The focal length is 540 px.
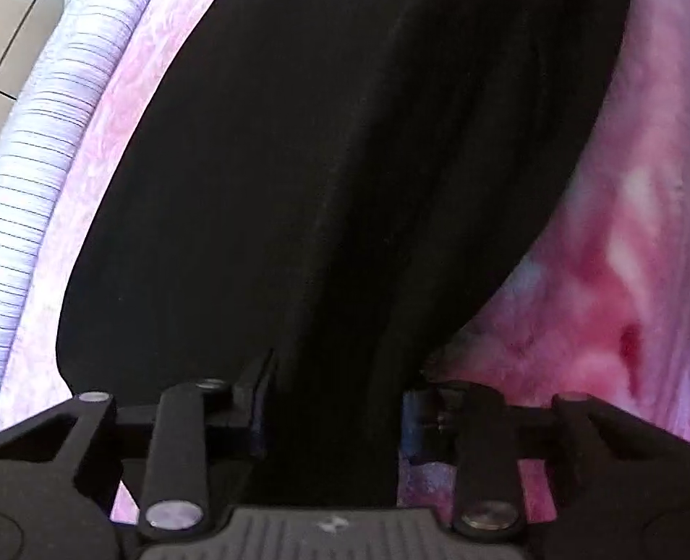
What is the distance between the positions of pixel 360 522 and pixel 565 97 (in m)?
0.120

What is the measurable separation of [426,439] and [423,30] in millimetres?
98

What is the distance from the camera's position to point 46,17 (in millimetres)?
1426

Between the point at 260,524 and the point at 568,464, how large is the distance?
4.8 centimetres

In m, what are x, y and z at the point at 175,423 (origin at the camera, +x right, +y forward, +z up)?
(-0.030, 0.090, -0.026)

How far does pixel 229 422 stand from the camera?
101mm

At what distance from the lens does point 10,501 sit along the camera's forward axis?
5.7 centimetres

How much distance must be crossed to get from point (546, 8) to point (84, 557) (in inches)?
6.30

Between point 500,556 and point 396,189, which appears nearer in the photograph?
point 500,556

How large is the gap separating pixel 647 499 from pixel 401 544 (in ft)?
0.110

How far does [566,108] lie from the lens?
0.132 metres

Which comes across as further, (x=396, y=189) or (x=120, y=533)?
(x=396, y=189)

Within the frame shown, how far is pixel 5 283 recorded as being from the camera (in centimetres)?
61.6

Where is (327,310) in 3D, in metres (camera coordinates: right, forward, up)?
(-0.004, 0.123, -0.007)

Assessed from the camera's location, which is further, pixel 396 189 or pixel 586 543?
pixel 396 189

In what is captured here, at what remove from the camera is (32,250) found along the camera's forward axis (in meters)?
0.639

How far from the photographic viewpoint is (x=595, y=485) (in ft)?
0.212

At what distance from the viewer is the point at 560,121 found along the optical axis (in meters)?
0.132

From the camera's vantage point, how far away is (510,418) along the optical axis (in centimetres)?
9.0

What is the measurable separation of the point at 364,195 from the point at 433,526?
8.0 cm

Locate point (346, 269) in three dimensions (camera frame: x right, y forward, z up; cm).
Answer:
(0.0, 12.4, 0.2)
